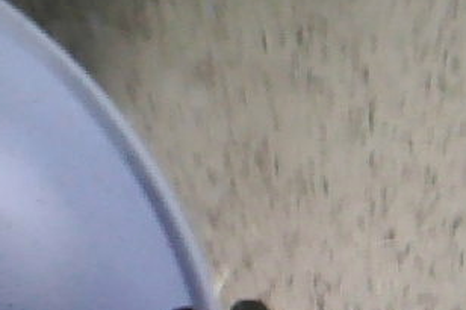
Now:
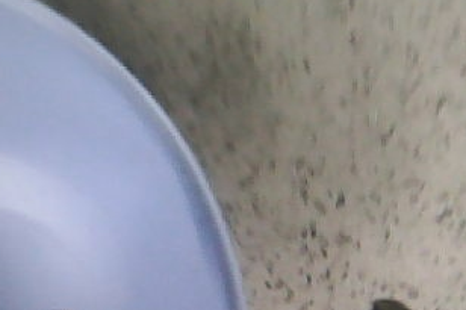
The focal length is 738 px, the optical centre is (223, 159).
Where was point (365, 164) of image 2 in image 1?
[380, 281]
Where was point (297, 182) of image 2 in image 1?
[314, 298]
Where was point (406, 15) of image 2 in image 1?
[425, 133]
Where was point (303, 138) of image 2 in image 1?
[320, 256]
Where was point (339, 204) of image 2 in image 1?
out of view
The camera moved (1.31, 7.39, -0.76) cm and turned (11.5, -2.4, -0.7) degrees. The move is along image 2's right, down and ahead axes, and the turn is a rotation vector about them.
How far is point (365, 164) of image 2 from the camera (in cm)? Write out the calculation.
In image 1: (380, 281)
Lens distortion: small
Without the rotation = (380, 281) rotated by (-11.5, 2.4, 0.7) degrees = (420, 445)
Disparity in y = 445 - 164 = 281 px
Pixels from centre = 445 - 159 = 286 px
Depth = (focal length × move down - pixels from centre × move ahead) / disparity = (738 × 7.39 - 286 × (-0.76)) / 281 = (5453.82 - (-217.36)) / 281 = 5671.18 / 281 = 20.2 cm
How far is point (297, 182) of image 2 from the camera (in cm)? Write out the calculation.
In image 1: (314, 298)
Lens distortion: small
Without the rotation = (314, 298) rotated by (-11.5, 2.4, 0.7) degrees = (349, 463)
Disparity in y = 463 - 182 = 281 px
Pixels from centre = 463 - 159 = 304 px
Depth = (focal length × move down - pixels from centre × move ahead) / disparity = (738 × 7.39 - 304 × (-0.76)) / 281 = (5453.82 - (-231.04)) / 281 = 5684.86 / 281 = 20.2 cm
